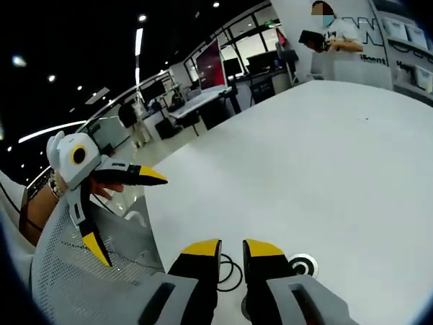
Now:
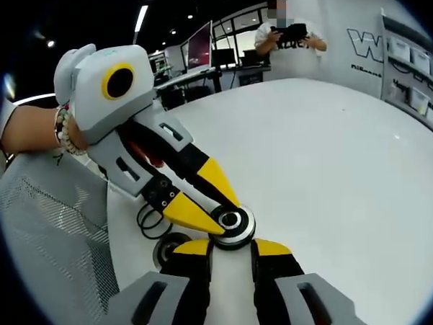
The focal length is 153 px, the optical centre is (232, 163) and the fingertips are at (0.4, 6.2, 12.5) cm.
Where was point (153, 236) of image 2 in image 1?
[226, 288]
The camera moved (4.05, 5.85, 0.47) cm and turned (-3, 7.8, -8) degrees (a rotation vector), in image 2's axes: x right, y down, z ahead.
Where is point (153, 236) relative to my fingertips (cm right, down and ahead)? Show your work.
Same point in image 1: (226, 288)
Lens distortion: too large to triangulate
Estimated depth ≈ 13.5 cm
Right of the camera ≈ -8.5 cm
Down from the camera ≈ 7.8 cm
Offset = (right, down, depth) - fingertips = (-8.5, 7.8, 13.5) - (0.4, 6.2, 12.5) = (-8.9, 1.6, 1.0) cm
Between the fingers? no
